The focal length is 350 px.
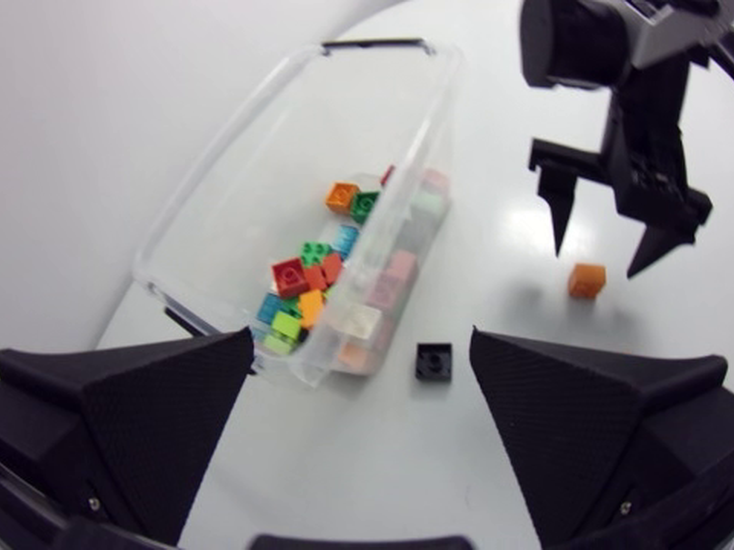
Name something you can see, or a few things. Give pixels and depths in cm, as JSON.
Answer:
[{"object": "container", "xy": [191, 229], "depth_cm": 26.7}]

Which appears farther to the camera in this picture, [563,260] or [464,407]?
[563,260]

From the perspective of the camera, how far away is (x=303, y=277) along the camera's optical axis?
0.346 metres

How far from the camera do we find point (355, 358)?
29.0 cm

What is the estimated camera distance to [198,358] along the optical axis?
0.250ft

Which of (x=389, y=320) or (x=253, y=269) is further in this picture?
(x=253, y=269)

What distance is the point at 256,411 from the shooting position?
34.0cm

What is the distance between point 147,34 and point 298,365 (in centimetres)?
52.5

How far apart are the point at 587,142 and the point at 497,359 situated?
1.360ft

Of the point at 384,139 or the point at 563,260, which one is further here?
the point at 384,139

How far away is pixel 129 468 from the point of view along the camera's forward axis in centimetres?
4.7

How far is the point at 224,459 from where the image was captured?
0.323m

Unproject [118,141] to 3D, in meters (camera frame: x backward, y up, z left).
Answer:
(-0.391, 0.192, 0.372)

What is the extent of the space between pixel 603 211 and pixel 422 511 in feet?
1.179

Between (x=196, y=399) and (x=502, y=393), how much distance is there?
8.3 cm

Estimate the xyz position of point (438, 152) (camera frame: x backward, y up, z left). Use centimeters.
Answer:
(-27.4, 10.3, -6.0)

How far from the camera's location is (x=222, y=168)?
0.912 feet

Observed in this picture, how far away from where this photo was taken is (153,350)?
0.067 m
